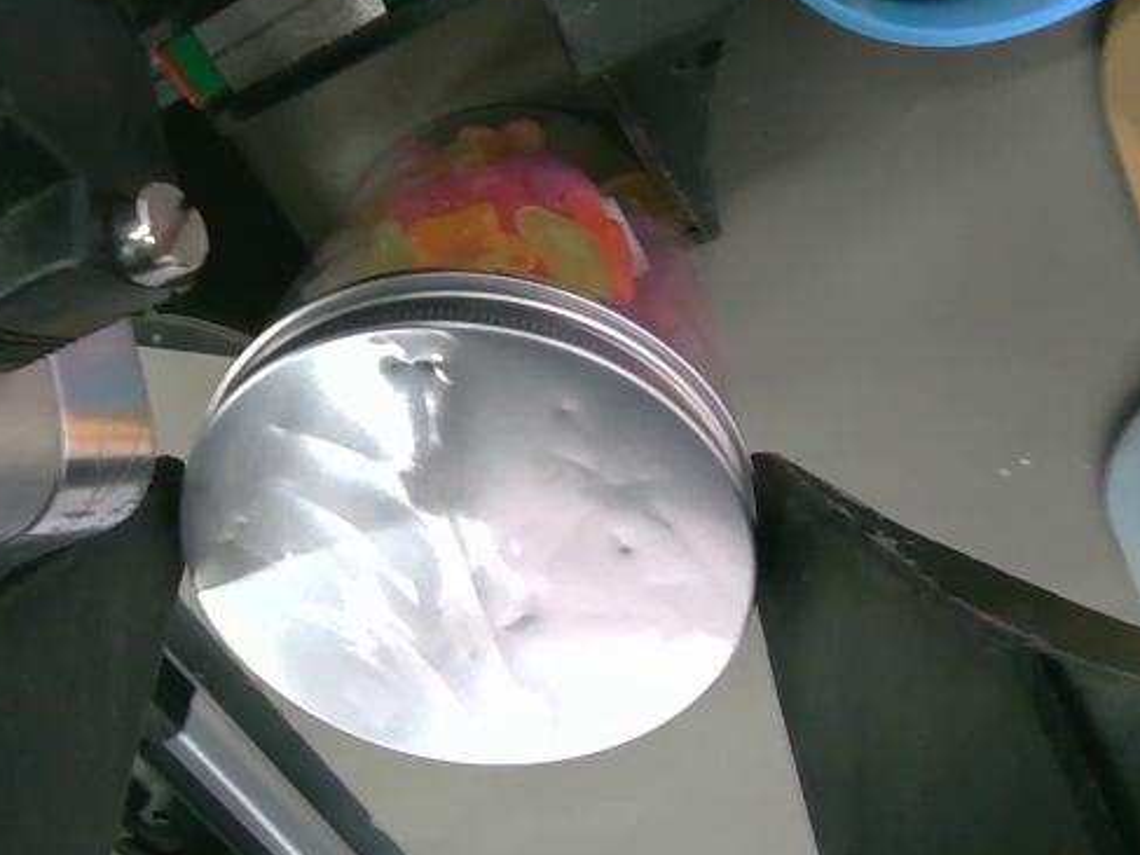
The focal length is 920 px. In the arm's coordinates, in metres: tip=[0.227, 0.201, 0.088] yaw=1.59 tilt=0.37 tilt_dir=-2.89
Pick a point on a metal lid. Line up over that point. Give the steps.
Metal lid: pixel (469, 535)
Spot straight below the gripper: (464, 469)
Offset right in the image ≈ 0.003 m
Offset up in the image ≈ 0.007 m (measured parallel to the ground, though from here the point appears below the landing spot)
Image right, in the arm's axes = (cos(yaw), sin(yaw)) = (cos(1.59), sin(1.59)) = (-0.019, 1.000)
Image up, in the arm's axes = (-sin(yaw), cos(yaw)) = (-1.000, -0.019)
Move = offset right × image right + offset up × image up = 0.003 × (-0.019, 1.000) + 0.007 × (-1.000, -0.019) = (-0.007, 0.003) m
Target = tip + move = (0.227, 0.201) + (-0.007, 0.003) = (0.220, 0.204) m
Distance to move = √((-0.007)² + 0.003²) = 0.008 m
Lined up before moving (within 0.02 m)? 0.008 < 0.02, so yes
